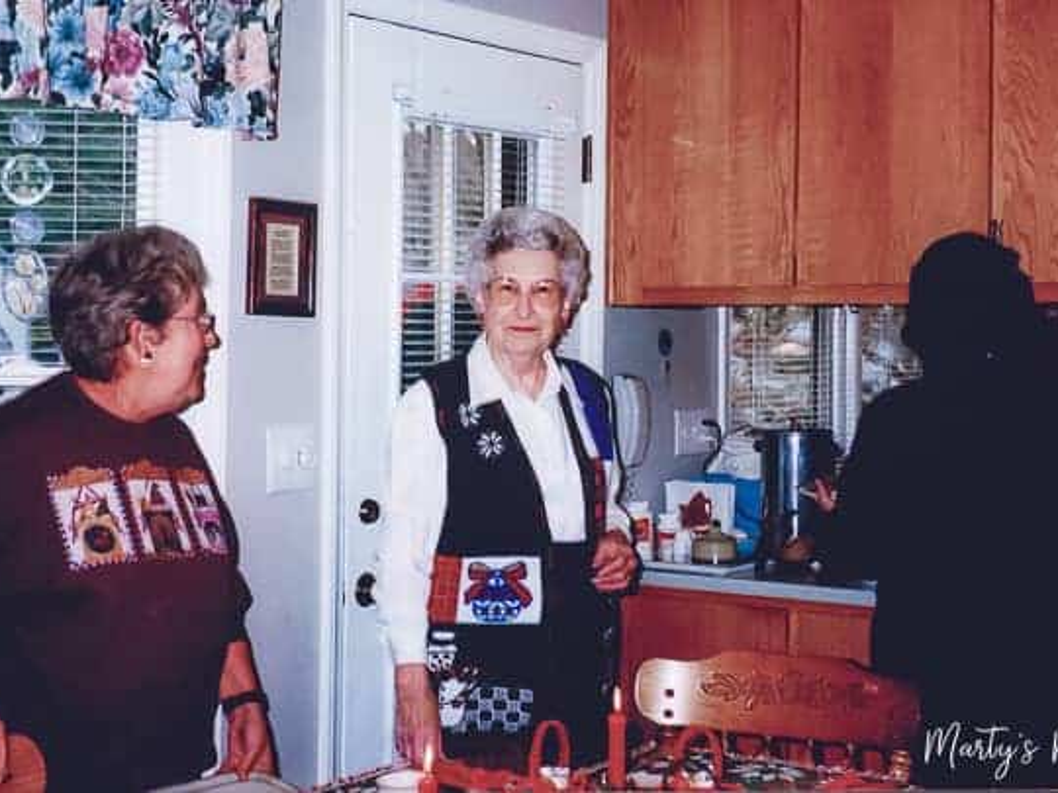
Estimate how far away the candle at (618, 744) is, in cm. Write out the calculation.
Endpoints: (617, 685), (617, 790)
True span ≈ 11.9 cm
Span in the image = 790 - 685 = 105 px
Focal length ≈ 1300 px
Depth = focal length · true span / span in the image = 1300 · 11.9 / 105 = 147.3 cm
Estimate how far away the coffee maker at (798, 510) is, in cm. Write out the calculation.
Endpoints: (798, 427), (798, 574)
True span ≈ 37.1 cm
Span in the image = 574 - 427 = 147 px
Depth = focal length · true span / span in the image = 1300 · 37.1 / 147 = 328.1 cm
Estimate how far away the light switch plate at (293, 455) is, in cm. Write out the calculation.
Endpoints: (290, 423), (290, 491)
True span ≈ 13.8 cm
Span in the image = 491 - 423 = 68 px
Depth = focal length · true span / span in the image = 1300 · 13.8 / 68 = 263.8 cm
